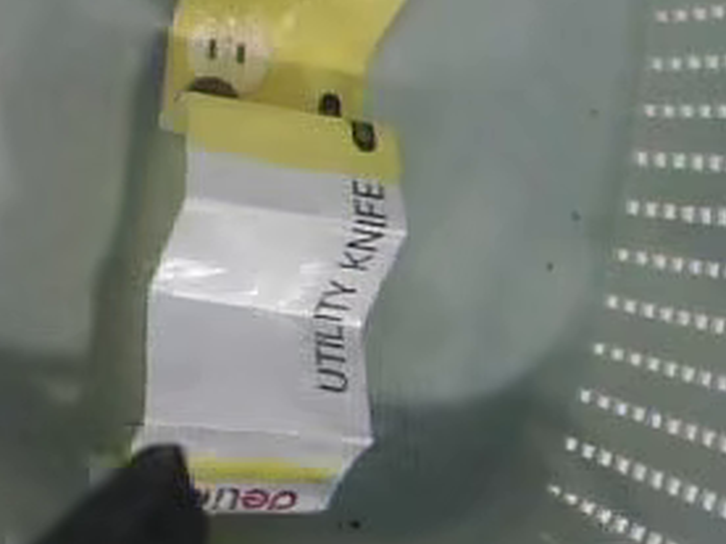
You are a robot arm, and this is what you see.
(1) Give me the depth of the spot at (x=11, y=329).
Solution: around 24.1 centimetres
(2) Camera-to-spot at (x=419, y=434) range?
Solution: around 26.9 centimetres
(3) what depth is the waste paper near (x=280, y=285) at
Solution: around 22.5 centimetres
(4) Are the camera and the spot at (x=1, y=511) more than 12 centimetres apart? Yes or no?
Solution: yes
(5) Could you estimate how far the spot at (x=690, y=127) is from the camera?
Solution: around 26.9 centimetres
